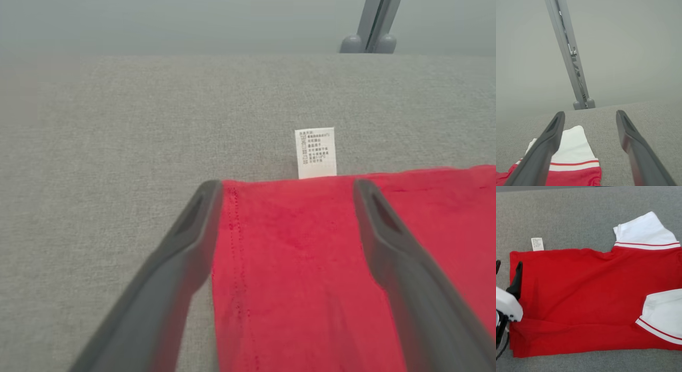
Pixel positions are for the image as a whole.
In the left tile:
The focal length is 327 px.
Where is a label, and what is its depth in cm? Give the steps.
Position in the image: (316, 152)
Edges: (314, 128), (318, 176)
Apparent size = √((318 - 314)² + (176 - 128)²) = 48 px
True size ≈ 3.2 cm
Depth = focal length × true size / apparent size = 327 × 3.2 / 48 = 21.8 cm
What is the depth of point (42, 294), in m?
0.162
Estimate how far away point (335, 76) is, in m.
0.316
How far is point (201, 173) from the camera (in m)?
0.220
